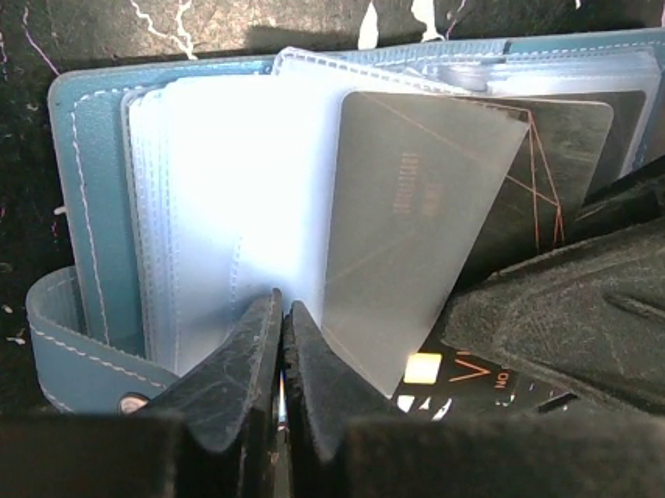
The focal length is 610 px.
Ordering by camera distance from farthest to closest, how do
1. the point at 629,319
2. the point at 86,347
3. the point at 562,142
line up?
the point at 562,142 > the point at 629,319 > the point at 86,347

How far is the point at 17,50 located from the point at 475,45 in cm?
9.6

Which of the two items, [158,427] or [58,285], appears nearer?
[158,427]

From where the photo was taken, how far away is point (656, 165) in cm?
15.1

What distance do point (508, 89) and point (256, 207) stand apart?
0.212 feet

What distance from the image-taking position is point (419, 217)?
0.480 feet

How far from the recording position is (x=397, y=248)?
14.9 cm

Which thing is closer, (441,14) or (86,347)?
(86,347)

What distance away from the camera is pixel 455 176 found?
0.145 metres

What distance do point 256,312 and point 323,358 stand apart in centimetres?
3.2

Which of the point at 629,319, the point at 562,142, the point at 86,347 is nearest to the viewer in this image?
the point at 86,347

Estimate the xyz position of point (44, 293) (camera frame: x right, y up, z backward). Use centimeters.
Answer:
(-5.7, -0.9, -11.7)

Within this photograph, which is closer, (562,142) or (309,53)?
(309,53)

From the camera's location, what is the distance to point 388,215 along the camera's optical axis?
0.474 ft

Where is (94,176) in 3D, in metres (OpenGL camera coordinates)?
(-0.046, 0.014, -0.114)

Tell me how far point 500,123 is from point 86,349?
0.336 feet

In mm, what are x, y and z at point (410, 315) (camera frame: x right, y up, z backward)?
(20, -17, -160)

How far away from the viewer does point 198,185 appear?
12.5cm

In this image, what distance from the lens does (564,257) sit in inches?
5.28

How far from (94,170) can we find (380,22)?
6.7 cm

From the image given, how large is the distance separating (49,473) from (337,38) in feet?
0.367

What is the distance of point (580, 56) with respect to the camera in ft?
0.489

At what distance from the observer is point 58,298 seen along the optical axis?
120 millimetres
